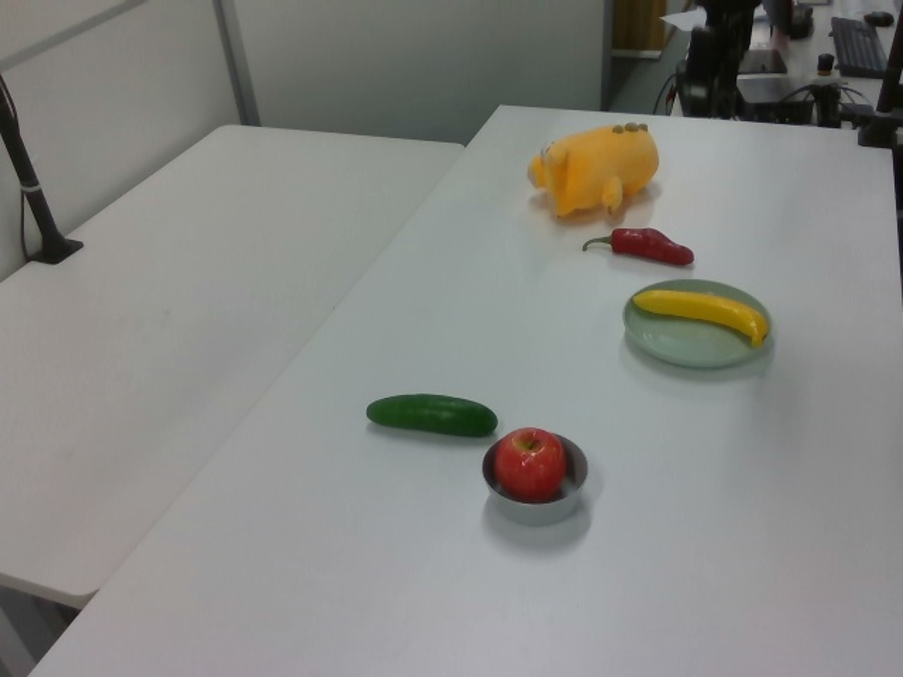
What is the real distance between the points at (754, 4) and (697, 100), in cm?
11.4
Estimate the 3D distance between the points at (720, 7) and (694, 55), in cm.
5.7
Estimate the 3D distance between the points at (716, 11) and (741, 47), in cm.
8.5
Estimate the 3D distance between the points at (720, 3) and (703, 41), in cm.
4.6
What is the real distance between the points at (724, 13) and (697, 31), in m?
0.04
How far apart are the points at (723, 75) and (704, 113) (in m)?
0.10
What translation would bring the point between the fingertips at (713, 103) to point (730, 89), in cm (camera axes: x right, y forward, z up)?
2.8, 2.4, 2.4
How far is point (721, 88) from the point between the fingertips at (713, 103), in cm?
4.4
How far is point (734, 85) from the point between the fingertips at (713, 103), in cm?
4.6
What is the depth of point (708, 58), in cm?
94.0
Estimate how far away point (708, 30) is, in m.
0.93
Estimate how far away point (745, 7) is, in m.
0.94
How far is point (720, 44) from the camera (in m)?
0.96
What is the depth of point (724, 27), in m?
0.95
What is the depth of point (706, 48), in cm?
93.7
